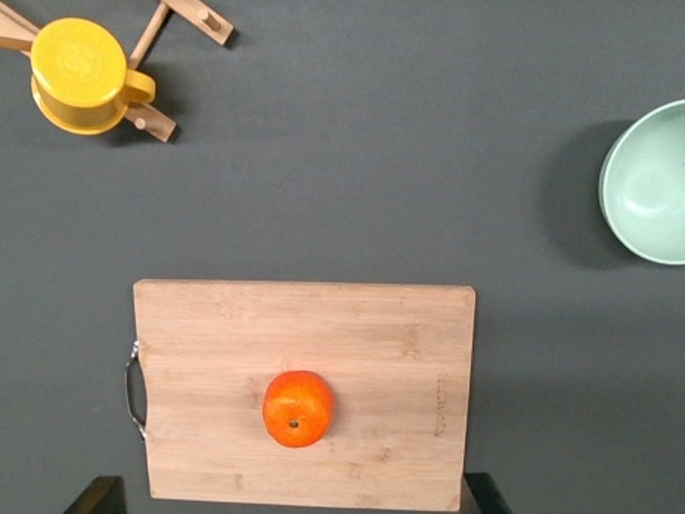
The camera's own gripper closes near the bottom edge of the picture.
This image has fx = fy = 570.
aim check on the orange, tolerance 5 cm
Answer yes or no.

No.

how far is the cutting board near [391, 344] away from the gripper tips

39.8 cm.

